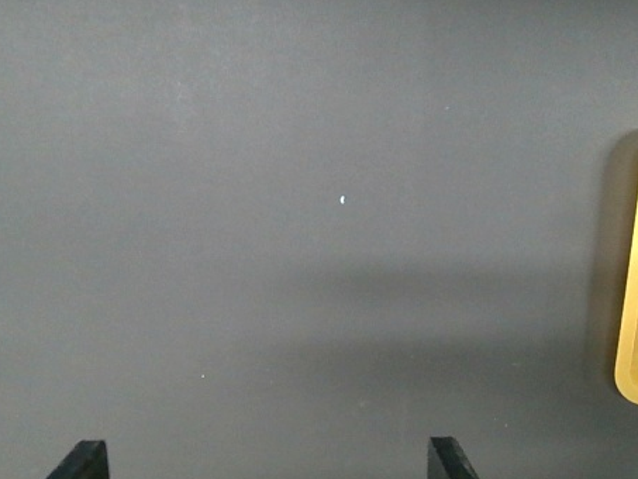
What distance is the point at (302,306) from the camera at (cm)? Its depth is about 52.1 cm.
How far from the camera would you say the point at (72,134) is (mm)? Depth: 489 mm.
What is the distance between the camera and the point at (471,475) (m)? Roughly 0.126 m.
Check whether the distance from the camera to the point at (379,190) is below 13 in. no
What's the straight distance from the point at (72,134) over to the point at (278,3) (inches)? Close to 8.5 in.
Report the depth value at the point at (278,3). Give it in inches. It's 18.7 in away.
